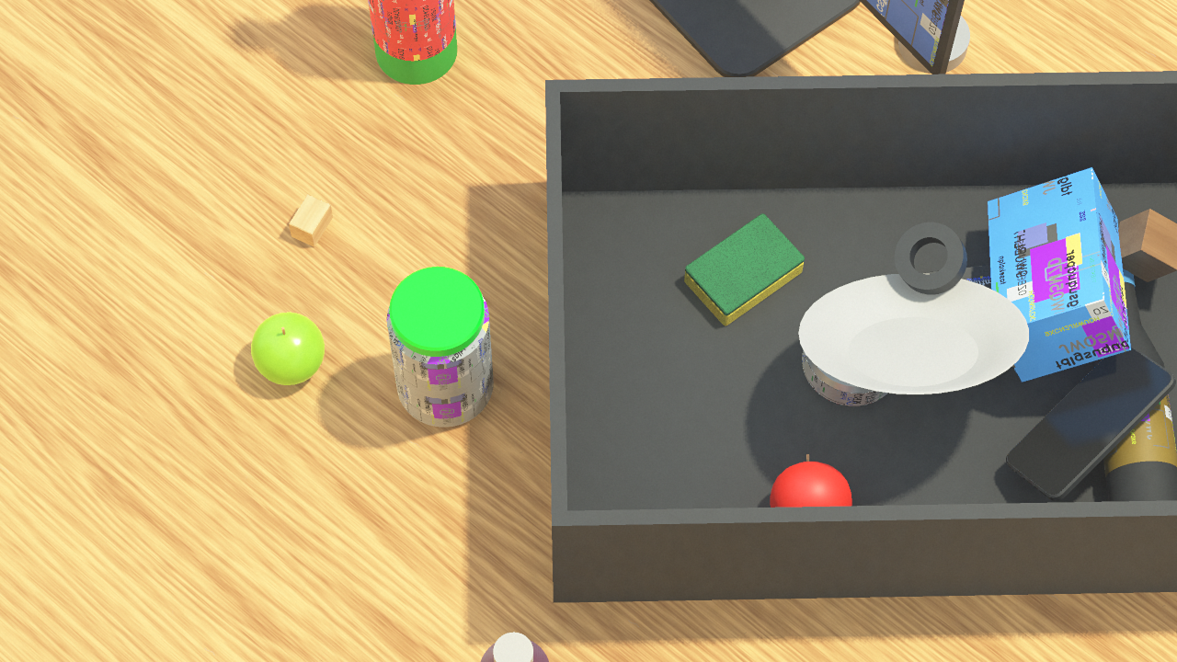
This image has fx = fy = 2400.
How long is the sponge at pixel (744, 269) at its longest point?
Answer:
At its longest, the sponge at pixel (744, 269) measures roughly 0.09 m.
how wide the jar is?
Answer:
The estimated width of the jar is 0.08 m.
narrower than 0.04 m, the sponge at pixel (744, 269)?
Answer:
No.
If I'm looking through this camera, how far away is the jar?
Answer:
The jar appears at a camera distance of 1.91 m.
